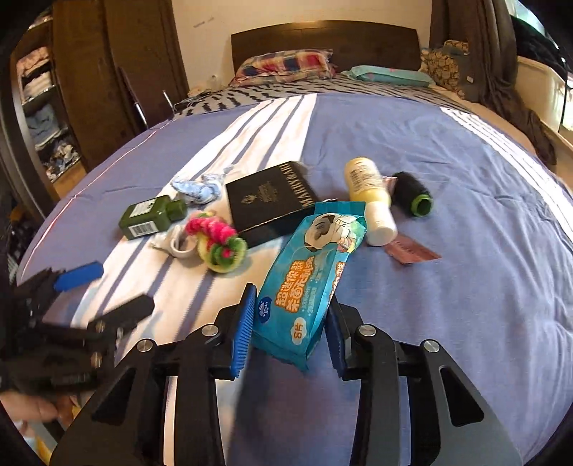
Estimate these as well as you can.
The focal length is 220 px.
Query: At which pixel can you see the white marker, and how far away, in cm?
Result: I don't see any white marker in this image.
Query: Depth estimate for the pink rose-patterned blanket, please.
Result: This photo doesn't show any pink rose-patterned blanket.
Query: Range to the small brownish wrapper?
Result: 13.7 centimetres
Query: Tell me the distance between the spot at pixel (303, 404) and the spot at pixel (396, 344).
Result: 5.6 centimetres
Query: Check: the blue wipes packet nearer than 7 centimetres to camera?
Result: no
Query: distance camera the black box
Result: 17.3 centimetres
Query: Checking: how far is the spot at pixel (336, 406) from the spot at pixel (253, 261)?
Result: 11.2 centimetres
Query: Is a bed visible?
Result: yes
